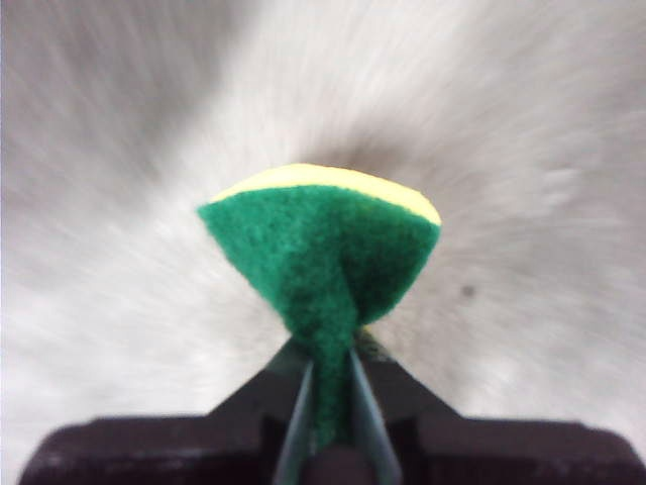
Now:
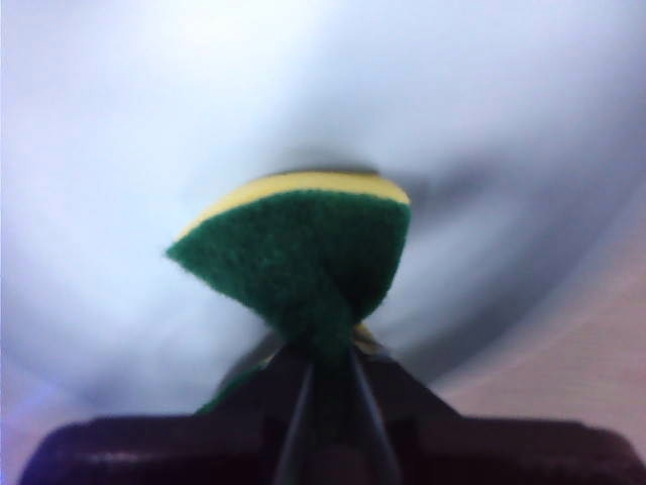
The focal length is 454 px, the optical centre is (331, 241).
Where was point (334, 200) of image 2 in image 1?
moved
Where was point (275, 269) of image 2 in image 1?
moved
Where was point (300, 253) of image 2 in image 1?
moved
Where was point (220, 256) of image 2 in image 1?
moved
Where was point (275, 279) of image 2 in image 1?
moved
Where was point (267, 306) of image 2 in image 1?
moved
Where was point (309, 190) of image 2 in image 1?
moved
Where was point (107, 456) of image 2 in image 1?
on the gripper
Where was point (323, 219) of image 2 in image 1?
moved
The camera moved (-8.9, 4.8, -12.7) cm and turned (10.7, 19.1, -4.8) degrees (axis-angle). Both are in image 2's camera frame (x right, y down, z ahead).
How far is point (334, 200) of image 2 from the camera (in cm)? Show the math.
Same point in image 1: it moved, so can't triangulate
Depth ≈ 12.5 cm
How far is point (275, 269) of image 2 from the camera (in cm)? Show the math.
Same point in image 1: it moved, so can't triangulate
Depth ≈ 12.0 cm
